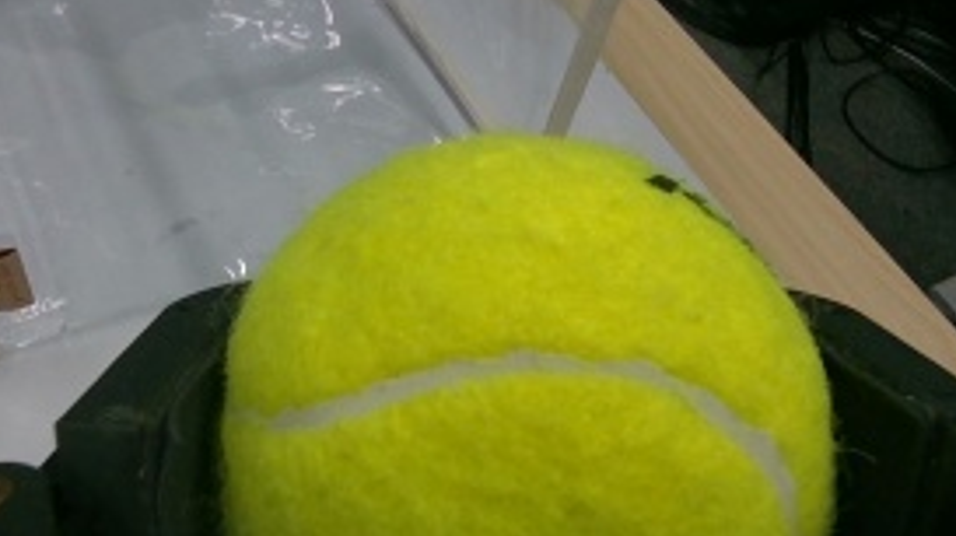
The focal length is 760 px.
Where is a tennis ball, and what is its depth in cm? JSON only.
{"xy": [527, 439], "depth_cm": 6.0}
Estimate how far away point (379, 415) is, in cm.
6.3
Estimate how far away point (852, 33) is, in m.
1.63
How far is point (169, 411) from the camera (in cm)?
7.0
